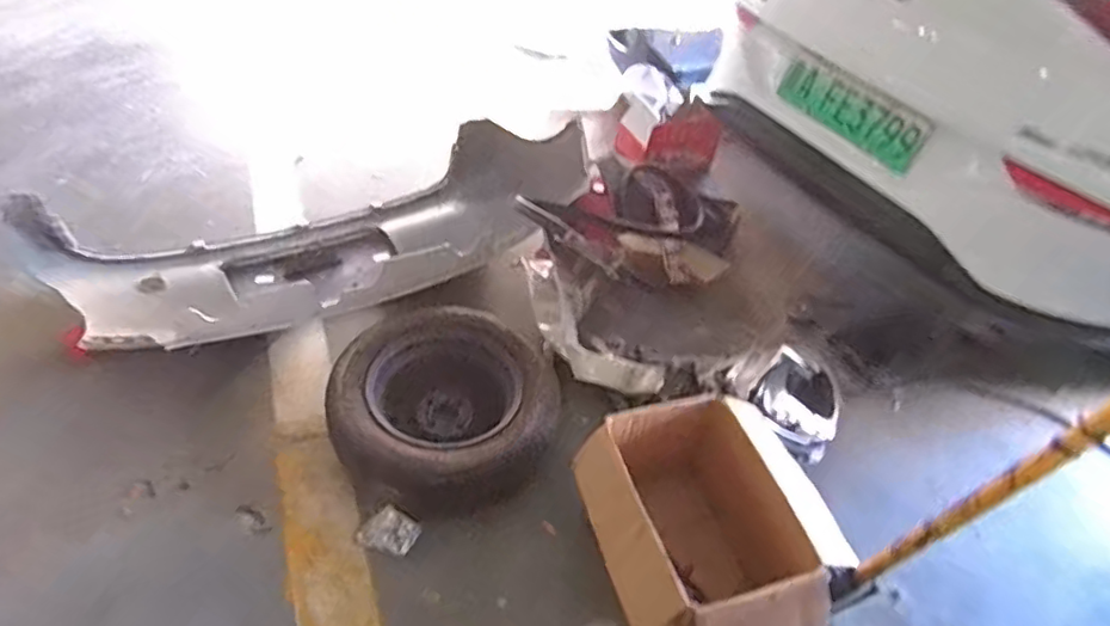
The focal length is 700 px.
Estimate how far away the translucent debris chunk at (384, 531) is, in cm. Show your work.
Edges: (367, 519), (410, 549)
Physical size ≈ 11.0 cm
Size in the image = √((410 - 367)² + (549 - 519)²) = 52 px
Depth = focal length · physical size / size in the image = 700 · 11.0 / 52 = 148.1 cm
